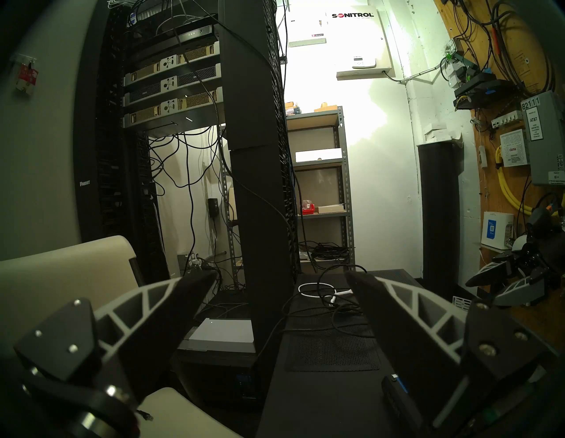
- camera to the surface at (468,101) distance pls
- Roughly 0.890 meters.
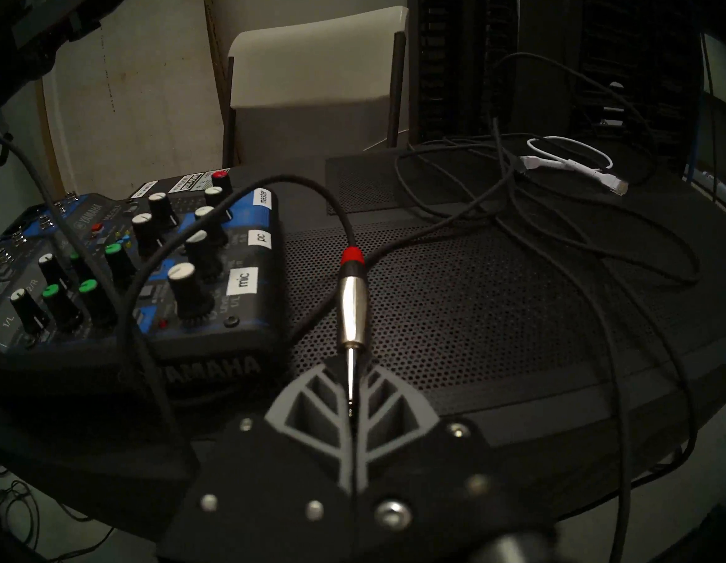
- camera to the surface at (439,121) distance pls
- Roughly 0.943 meters.
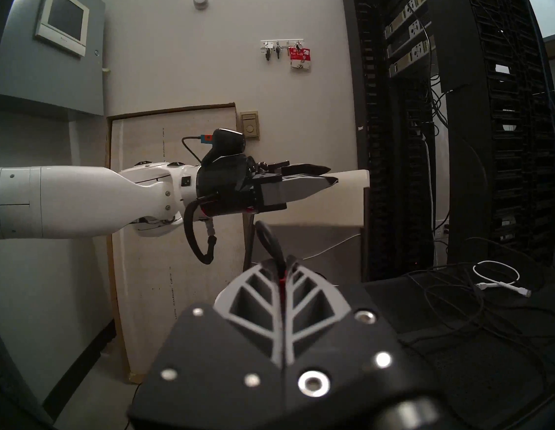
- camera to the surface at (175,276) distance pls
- Roughly 1.023 meters.
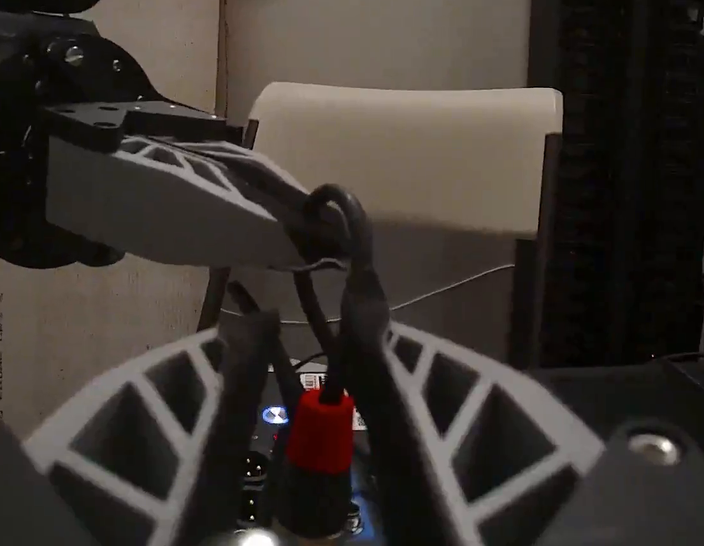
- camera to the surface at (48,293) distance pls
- Roughly 0.962 meters.
